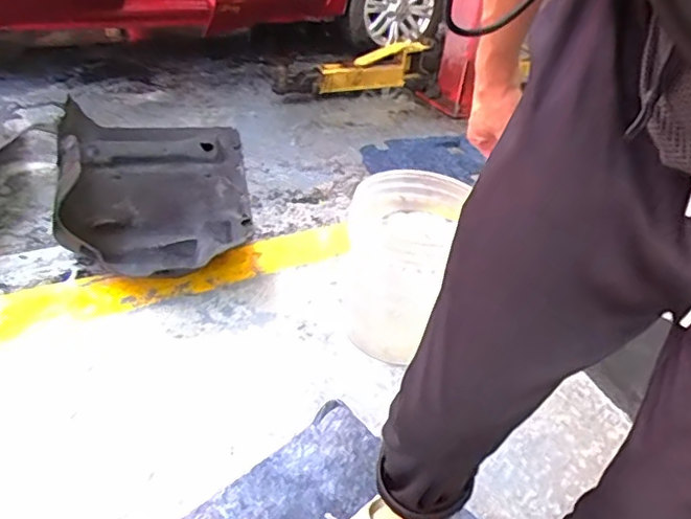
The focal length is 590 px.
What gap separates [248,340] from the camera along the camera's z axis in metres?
1.448

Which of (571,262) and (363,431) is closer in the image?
(571,262)

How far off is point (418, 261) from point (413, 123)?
1569 mm

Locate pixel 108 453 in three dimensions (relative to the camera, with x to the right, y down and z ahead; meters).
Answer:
(-0.470, 0.384, 1.142)

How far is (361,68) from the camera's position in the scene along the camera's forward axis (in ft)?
9.306

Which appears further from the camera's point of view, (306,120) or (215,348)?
(306,120)

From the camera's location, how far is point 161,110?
96.12 inches

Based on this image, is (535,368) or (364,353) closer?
(535,368)

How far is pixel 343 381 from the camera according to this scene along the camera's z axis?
1.363 metres

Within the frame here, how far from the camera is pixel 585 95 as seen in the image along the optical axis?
44.4 centimetres

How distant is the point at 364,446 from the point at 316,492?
0.137m

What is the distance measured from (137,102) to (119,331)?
1.460m

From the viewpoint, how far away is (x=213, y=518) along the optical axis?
98.4cm

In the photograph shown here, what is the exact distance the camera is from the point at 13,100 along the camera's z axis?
2.314 m

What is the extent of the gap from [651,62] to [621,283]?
0.540ft

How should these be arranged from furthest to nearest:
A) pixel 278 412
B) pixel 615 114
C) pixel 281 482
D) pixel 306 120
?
pixel 306 120
pixel 278 412
pixel 281 482
pixel 615 114

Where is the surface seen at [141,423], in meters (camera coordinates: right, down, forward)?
(-0.427, 0.342, 1.210)

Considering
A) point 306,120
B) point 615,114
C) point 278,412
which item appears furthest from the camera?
point 306,120

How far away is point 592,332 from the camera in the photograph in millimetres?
495

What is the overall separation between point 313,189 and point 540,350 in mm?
1631

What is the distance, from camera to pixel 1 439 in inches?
46.73

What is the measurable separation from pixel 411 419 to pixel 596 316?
0.570ft

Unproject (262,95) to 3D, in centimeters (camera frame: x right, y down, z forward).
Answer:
(-39.1, -77.0, 275.9)
